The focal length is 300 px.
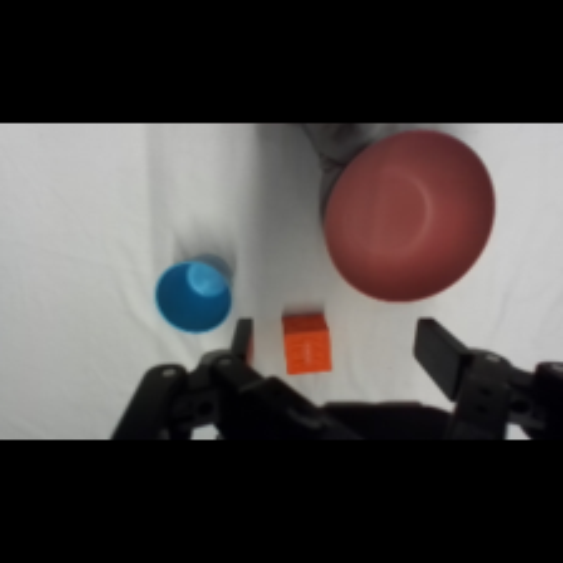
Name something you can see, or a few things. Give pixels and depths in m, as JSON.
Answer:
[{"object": "cup", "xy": [192, 297], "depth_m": 0.383}, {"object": "cube", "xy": [305, 343], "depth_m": 0.362}, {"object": "bowl", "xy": [408, 214], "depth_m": 0.367}]

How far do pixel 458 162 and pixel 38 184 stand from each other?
1.525ft

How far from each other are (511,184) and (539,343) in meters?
0.230

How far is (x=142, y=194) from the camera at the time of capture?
0.357 meters

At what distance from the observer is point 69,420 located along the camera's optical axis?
44.8cm

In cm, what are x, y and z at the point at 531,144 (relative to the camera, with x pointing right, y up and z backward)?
(28.8, 16.4, -35.2)

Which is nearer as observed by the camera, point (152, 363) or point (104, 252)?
point (104, 252)

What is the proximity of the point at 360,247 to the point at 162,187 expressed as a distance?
24.7 centimetres

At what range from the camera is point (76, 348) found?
41.4 centimetres

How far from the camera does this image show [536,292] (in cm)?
40.5

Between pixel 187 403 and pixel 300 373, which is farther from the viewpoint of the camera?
pixel 300 373

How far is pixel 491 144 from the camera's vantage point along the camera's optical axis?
35.1 cm

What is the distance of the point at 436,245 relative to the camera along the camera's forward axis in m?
0.367

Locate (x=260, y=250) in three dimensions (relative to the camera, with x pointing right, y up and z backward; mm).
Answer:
(-28, 44, -379)

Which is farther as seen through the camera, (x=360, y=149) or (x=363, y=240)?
(x=363, y=240)

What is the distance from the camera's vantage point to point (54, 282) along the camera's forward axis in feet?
1.268

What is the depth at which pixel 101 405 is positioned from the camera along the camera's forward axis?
0.442 meters

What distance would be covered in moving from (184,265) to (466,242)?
0.329 metres
